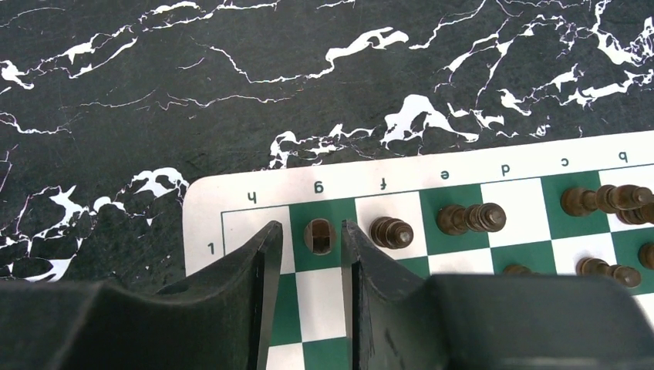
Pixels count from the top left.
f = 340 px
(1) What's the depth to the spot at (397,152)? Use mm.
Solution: I'd say 194 mm.
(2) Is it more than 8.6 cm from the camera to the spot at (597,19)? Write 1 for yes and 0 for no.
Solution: 1
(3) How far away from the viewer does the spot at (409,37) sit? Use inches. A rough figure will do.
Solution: It's about 8 in away.
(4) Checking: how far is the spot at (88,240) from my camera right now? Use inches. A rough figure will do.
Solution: Estimated at 7 in.
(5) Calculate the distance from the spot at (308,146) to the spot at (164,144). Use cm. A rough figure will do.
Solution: roughly 8 cm
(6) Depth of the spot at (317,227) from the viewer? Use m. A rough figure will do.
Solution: Roughly 0.15 m.
